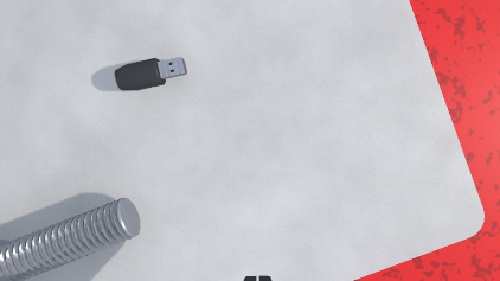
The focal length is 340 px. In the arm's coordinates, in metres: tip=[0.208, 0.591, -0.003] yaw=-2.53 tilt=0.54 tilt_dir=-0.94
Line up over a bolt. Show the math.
Bolt: pixel (36, 254)
Going straight down, the gripper lands at: (258, 233)
Offset right in the image: about -0.100 m
Offset up in the image: about 0.000 m
Image right, in the arm's axes = (cos(yaw), sin(yaw)) = (cos(-2.53), sin(-2.53)) = (-0.819, -0.574)
Image up, in the arm's axes = (-sin(yaw), cos(yaw)) = (0.574, -0.819)
Move = offset right * image right + offset up * image up = -0.100 * (-0.819, -0.574) + 0.000 * (0.574, -0.819) = (0.082, 0.057) m
Target = tip + move = (0.208, 0.591) + (0.082, 0.057) = (0.290, 0.648) m
Length of the move = sqrt(0.082^2 + 0.057^2) = 0.100 m
Lined up before moving (within 0.02 m)? 0.100 >= 0.02, so no
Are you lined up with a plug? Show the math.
Plug: pixel (148, 72)
Going straight down, the gripper lands at: (258, 233)
Offset right in the image: about -0.052 m
Offset up in the image: about 0.081 m
Image right, in the arm's axes = (cos(yaw), sin(yaw)) = (cos(-2.53), sin(-2.53)) = (-0.819, -0.574)
Image up, in the arm's axes = (-sin(yaw), cos(yaw)) = (0.574, -0.819)
Move = offset right * image right + offset up * image up = -0.052 * (-0.819, -0.574) + 0.081 * (0.574, -0.819) = (0.089, -0.036) m
Target = tip + move = (0.208, 0.591) + (0.089, -0.036) = (0.297, 0.555) m
Length of the move = sqrt(0.089^2 + (-0.036)^2) = 0.096 m
Lined up (within 0.02 m)? 0.096 >= 0.02, so no
